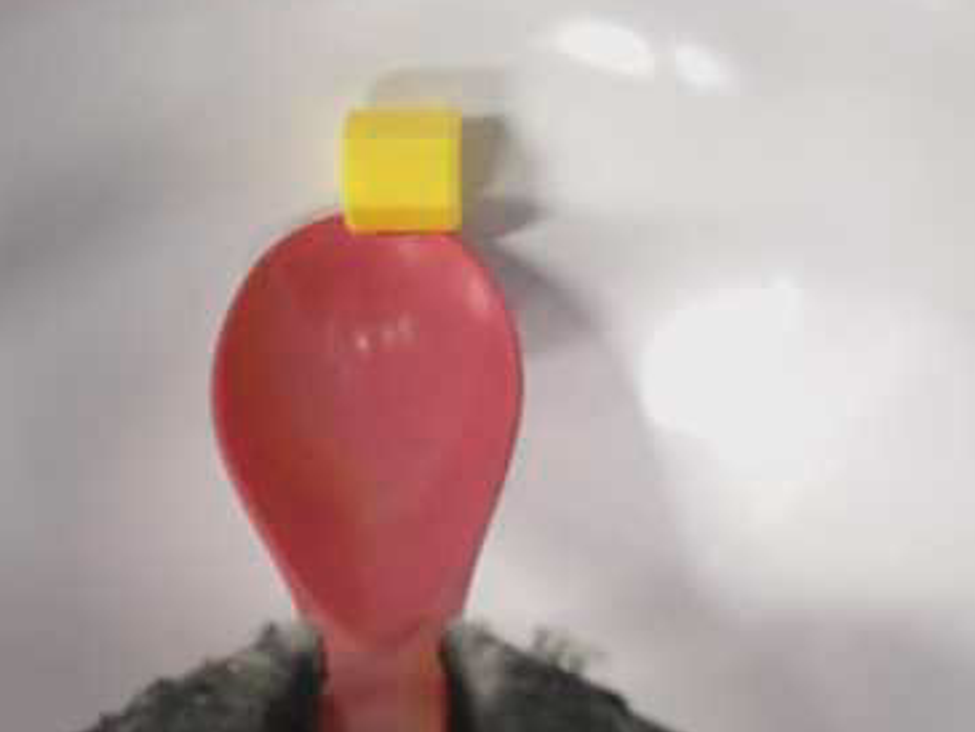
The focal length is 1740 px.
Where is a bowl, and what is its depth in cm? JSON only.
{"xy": [901, 597], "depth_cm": 19.7}
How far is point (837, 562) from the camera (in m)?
0.206
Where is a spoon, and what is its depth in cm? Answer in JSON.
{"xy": [369, 436], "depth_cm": 18.6}
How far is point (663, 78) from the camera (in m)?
0.209
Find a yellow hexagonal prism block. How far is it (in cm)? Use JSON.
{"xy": [399, 166], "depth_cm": 19.8}
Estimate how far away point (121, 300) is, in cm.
22.0
